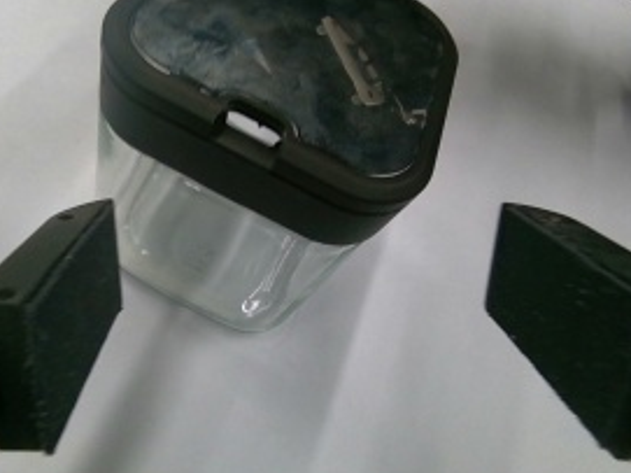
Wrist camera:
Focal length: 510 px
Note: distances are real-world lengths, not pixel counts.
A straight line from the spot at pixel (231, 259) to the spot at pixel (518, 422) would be 12.8 centimeters long.
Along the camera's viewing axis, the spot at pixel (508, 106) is 28.8 centimeters out.
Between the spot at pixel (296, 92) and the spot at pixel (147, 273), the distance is 7.1 centimeters.
